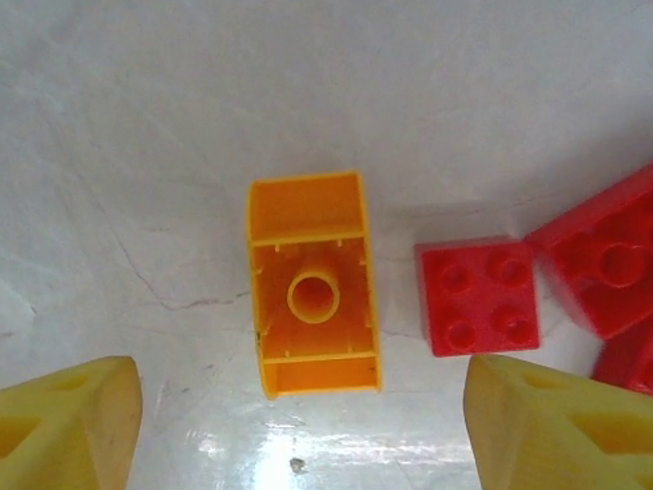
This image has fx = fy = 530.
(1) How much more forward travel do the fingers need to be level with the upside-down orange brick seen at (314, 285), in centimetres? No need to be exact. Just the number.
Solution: 5
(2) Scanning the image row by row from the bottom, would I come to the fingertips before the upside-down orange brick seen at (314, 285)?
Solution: yes
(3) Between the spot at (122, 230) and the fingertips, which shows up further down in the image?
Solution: the fingertips
